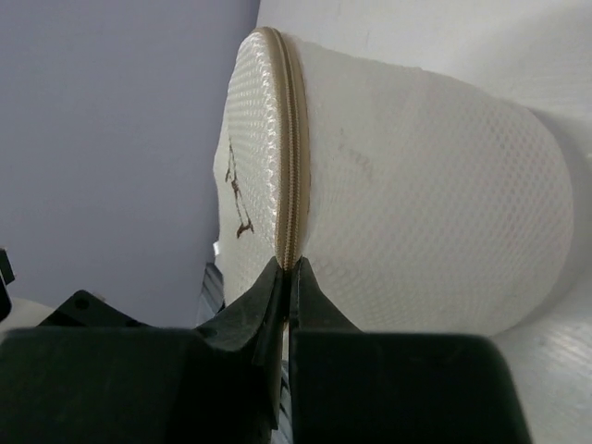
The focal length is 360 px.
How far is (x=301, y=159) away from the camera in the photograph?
135 millimetres

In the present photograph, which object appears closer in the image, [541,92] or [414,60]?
[541,92]

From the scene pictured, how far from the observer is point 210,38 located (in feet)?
2.255

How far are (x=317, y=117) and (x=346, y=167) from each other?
23 millimetres

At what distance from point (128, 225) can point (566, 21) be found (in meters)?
0.698

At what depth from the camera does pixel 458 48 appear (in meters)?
0.276

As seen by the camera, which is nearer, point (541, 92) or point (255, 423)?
point (255, 423)

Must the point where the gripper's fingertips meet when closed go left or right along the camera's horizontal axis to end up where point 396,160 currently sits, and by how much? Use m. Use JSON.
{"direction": "right", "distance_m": 0.044}

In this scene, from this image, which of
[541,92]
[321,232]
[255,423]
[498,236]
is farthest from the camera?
[541,92]

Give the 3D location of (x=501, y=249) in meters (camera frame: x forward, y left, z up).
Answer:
(0.176, -0.096, -0.014)

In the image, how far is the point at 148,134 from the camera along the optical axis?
673 millimetres

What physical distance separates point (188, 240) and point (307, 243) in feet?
2.177

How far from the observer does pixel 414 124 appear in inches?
6.35

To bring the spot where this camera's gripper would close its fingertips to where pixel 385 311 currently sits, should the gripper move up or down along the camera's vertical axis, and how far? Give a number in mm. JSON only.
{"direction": "down", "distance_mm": 21}

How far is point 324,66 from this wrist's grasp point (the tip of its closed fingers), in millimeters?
86

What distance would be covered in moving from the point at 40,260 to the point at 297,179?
68.8 centimetres

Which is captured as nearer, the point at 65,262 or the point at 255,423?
the point at 255,423

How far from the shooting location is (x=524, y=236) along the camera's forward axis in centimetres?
18.1

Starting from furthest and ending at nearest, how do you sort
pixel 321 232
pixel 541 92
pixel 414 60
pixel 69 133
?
pixel 69 133, pixel 414 60, pixel 541 92, pixel 321 232

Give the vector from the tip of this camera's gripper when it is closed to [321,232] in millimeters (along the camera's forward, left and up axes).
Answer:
(-12, -12, 14)

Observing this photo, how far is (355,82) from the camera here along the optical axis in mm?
159

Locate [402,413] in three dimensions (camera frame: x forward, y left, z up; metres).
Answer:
(0.029, -0.008, -0.016)

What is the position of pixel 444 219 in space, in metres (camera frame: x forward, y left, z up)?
(0.160, -0.062, 0.000)

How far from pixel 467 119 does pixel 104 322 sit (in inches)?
8.99

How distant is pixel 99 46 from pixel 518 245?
69.3cm

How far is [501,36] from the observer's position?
24.6cm

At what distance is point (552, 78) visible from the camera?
21.5 centimetres
